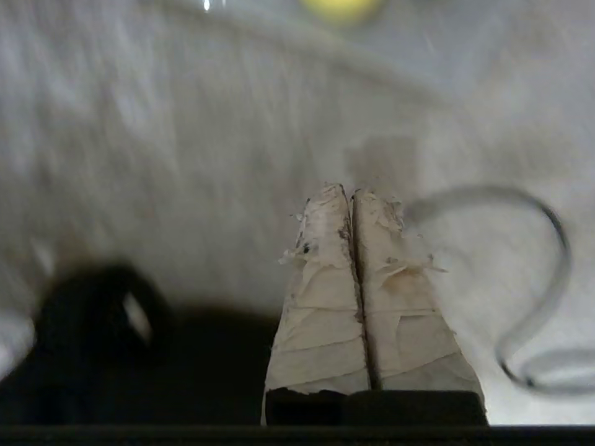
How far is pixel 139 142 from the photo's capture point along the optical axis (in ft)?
1.29

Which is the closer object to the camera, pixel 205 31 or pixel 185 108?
pixel 205 31

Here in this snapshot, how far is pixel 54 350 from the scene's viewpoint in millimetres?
366

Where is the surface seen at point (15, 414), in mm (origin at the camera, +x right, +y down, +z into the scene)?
(-217, 147, 313)

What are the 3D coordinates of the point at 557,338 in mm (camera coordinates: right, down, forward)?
(352, 157, 521)

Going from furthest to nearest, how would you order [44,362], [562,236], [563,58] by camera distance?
[562,236]
[44,362]
[563,58]

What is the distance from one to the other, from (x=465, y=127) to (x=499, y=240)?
144 mm

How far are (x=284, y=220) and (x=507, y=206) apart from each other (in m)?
0.23

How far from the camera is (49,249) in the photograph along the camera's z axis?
1.599ft

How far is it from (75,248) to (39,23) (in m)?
0.25

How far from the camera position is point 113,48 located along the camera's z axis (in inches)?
13.38

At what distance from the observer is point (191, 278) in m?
0.50

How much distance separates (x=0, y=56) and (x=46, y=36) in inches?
1.94

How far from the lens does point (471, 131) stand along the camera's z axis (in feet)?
1.17

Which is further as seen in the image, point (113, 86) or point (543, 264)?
point (543, 264)

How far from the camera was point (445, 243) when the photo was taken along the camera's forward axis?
17.06 inches

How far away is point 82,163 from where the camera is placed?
1.351ft

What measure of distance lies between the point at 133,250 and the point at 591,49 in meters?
0.49

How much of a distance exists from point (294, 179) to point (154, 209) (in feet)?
0.52

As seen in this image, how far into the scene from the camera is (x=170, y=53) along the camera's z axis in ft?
1.11

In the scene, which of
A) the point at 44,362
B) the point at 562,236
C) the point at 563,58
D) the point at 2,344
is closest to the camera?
the point at 563,58

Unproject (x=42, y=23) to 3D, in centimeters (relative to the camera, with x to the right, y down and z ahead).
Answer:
(-20.9, -16.4, 33.3)

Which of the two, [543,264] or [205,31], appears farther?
[543,264]
